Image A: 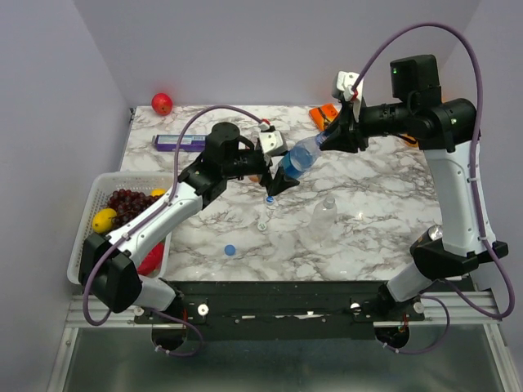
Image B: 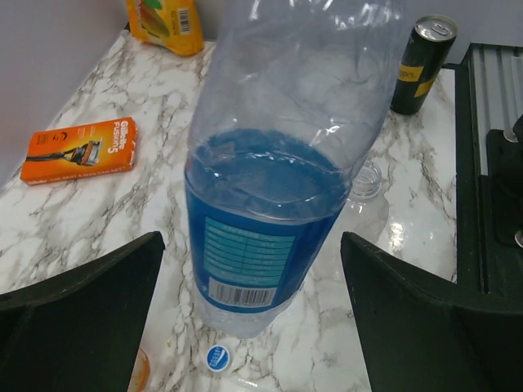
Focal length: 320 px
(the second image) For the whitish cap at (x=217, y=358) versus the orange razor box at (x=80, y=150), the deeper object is the orange razor box.
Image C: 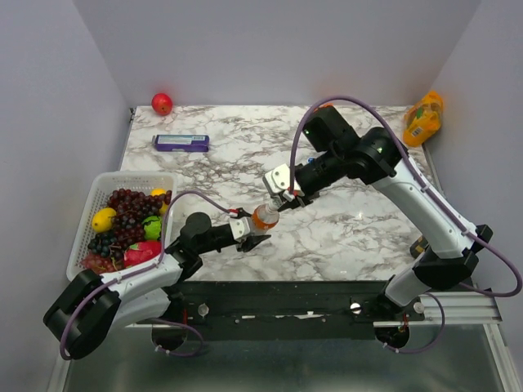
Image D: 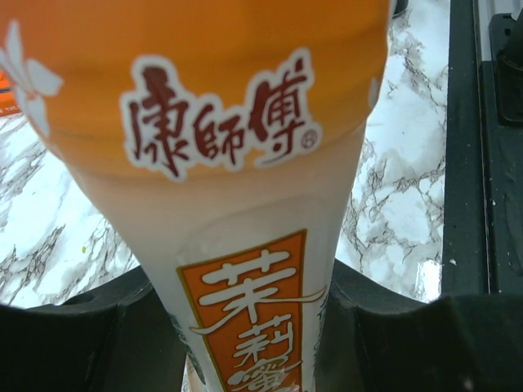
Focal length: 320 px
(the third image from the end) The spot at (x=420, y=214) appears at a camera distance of 17.8 inches.
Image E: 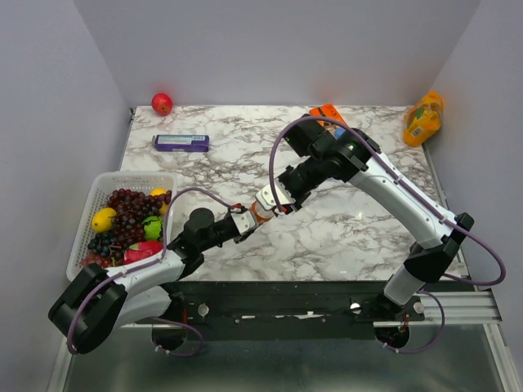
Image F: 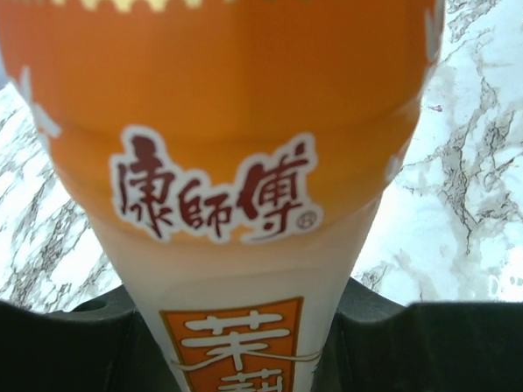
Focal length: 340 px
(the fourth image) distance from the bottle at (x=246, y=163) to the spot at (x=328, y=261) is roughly 1.4 inches
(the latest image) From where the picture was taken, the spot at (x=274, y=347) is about 2.9 inches away.
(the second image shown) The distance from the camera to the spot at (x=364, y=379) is 14.1 inches.
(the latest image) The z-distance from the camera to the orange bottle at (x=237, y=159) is 1.8 inches.
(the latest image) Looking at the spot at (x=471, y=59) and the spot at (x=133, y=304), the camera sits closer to the spot at (x=133, y=304).
